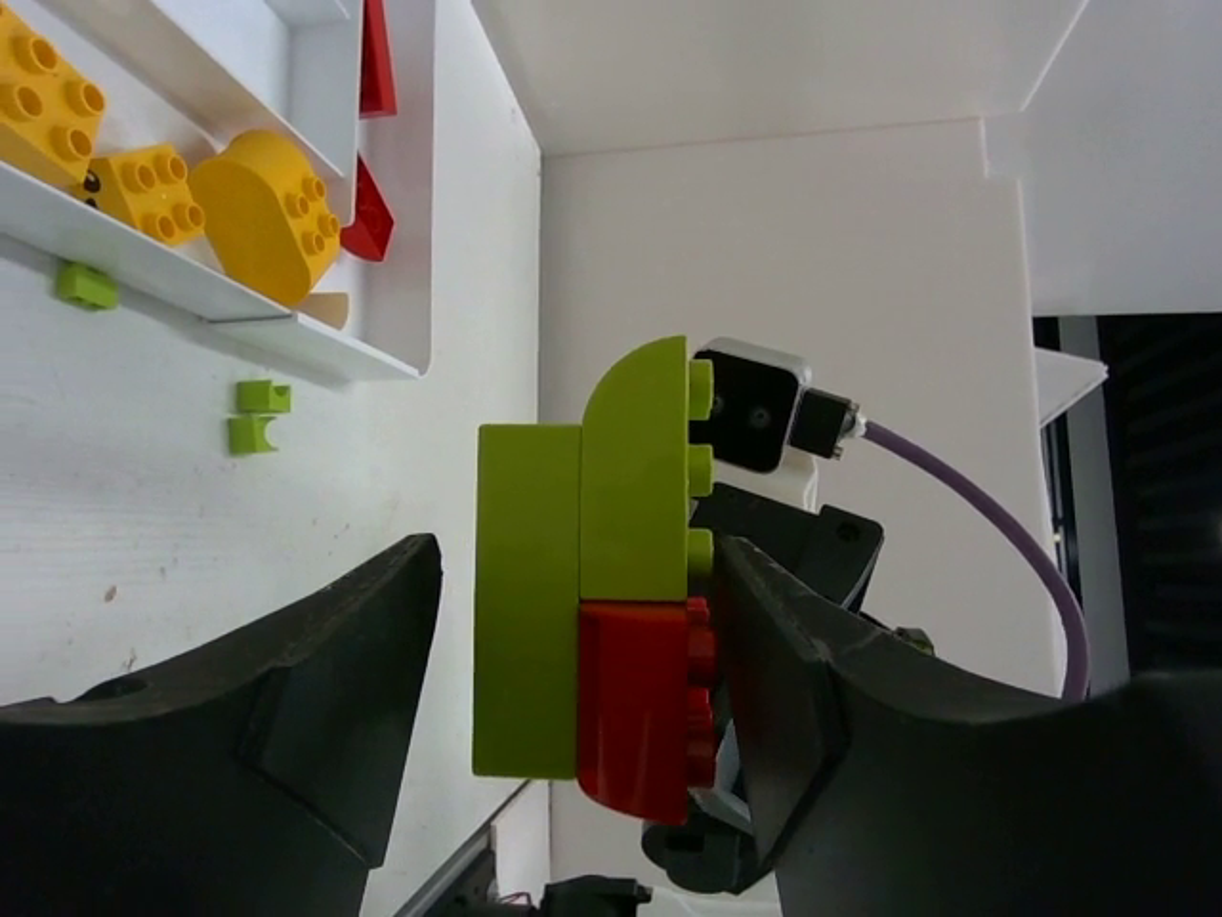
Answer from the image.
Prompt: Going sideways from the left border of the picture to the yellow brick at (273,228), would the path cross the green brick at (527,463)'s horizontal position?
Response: no

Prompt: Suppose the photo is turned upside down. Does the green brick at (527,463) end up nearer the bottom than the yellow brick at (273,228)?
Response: no

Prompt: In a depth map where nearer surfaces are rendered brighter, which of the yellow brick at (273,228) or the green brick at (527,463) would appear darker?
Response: the yellow brick

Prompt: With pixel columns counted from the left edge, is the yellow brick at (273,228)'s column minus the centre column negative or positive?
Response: negative

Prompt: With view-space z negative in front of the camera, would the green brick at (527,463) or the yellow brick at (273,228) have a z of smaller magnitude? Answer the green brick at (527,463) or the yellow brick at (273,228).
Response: the green brick

